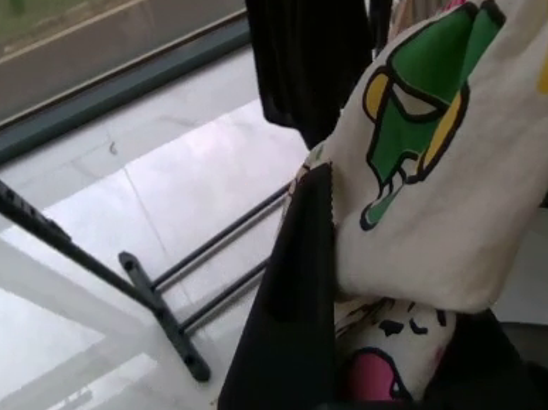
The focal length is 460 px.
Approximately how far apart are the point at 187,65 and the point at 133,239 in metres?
0.619

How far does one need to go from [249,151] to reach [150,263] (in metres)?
0.435

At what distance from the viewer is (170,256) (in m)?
1.278

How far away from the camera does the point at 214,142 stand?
1445mm

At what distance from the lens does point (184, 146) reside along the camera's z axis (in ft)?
4.747

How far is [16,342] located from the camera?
120.4cm

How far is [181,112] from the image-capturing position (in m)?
1.511

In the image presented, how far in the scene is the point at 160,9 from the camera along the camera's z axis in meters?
1.408

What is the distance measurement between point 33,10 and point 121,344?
2.925ft

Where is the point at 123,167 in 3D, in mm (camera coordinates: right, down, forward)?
(-457, -115, 1433)

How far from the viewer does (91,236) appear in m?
1.329

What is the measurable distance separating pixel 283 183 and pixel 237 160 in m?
0.172

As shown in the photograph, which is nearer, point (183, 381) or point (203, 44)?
point (183, 381)

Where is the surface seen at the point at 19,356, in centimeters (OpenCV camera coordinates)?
(-62.7, 37.5, 118.4)

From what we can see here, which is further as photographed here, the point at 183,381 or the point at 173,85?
the point at 173,85

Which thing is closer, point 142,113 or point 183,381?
point 183,381

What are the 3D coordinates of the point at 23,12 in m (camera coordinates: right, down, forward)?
(-0.645, -0.500, 1.214)

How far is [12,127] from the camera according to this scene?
1.452 m

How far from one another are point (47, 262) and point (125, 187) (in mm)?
290

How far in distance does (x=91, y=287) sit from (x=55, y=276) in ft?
0.363

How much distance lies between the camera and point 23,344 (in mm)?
1201
